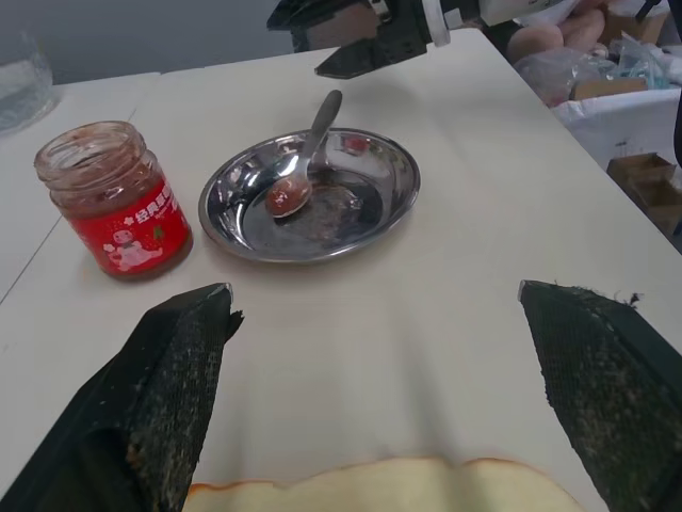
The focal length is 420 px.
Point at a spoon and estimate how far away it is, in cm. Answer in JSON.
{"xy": [309, 154], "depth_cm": 31.3}
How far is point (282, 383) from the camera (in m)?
0.200
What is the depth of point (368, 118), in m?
0.366
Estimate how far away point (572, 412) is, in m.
0.081
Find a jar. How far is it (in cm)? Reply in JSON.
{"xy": [112, 197], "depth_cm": 22.0}
